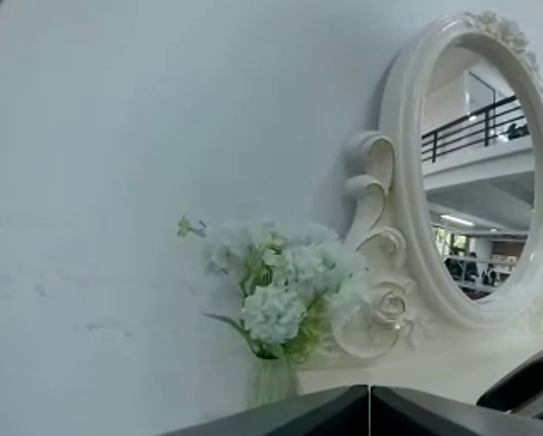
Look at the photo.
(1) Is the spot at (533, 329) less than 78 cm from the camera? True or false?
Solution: True
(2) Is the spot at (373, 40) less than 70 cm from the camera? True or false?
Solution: True
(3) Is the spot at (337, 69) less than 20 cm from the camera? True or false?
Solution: False
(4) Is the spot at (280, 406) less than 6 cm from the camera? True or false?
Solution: False
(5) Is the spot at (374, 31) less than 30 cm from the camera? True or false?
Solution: False
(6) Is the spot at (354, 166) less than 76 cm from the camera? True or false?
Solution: True
